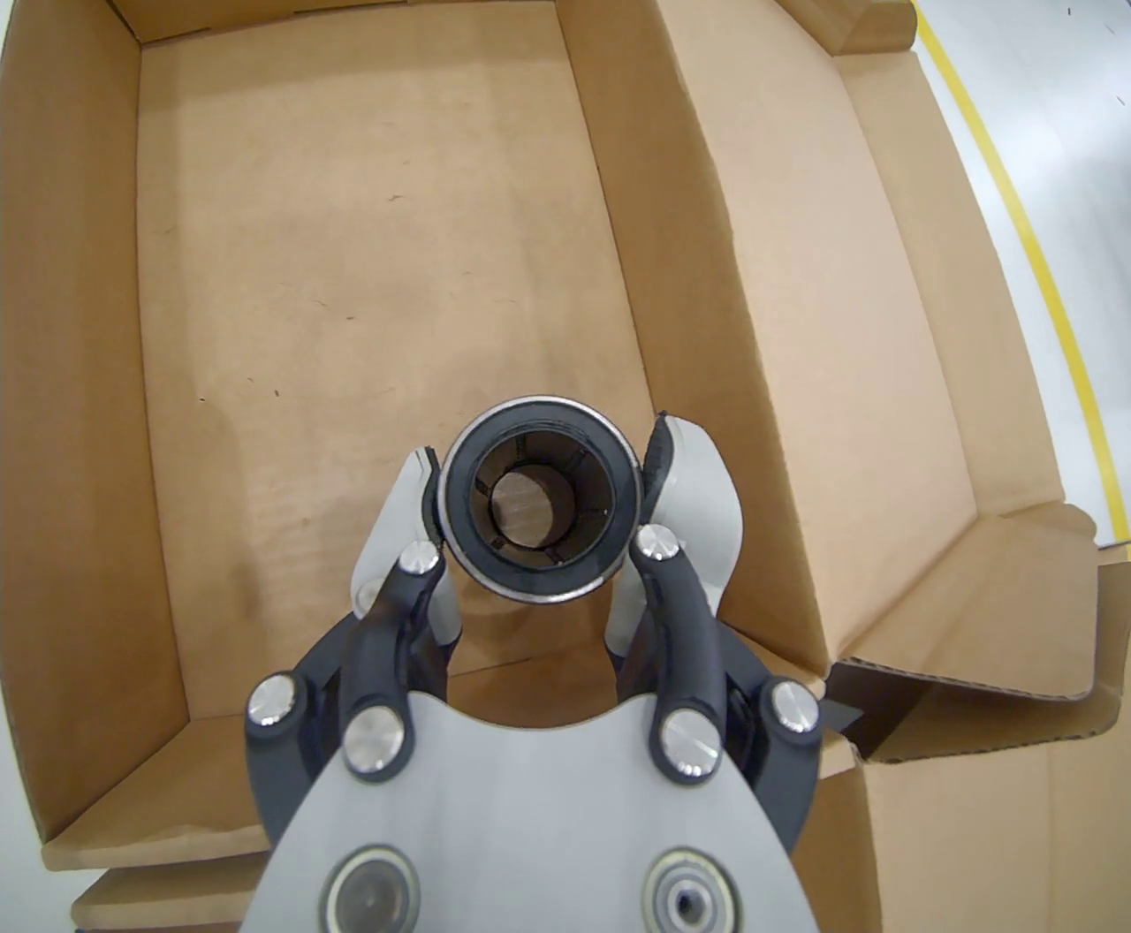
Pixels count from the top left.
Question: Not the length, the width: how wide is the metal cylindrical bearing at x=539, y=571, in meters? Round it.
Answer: 0.05 m or so.

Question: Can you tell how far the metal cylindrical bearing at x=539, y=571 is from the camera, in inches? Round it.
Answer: 4 in.

